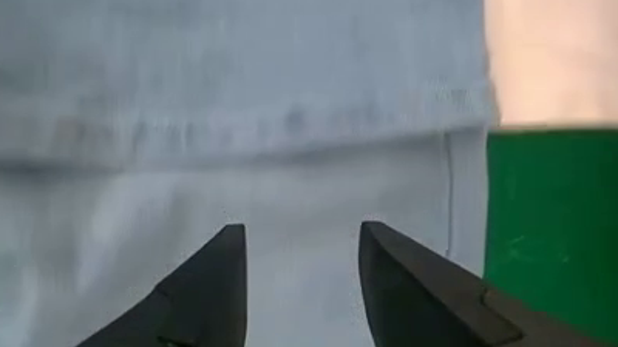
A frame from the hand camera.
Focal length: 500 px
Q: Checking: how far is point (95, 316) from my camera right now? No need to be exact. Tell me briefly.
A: Looks like 18cm.
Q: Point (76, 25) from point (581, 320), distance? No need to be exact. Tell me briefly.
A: 27cm or so.
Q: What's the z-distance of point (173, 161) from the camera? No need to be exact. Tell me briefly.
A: About 19cm.
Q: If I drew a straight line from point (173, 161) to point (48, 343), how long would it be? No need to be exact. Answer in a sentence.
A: They're about 8cm apart.
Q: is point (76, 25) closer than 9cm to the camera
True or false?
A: false
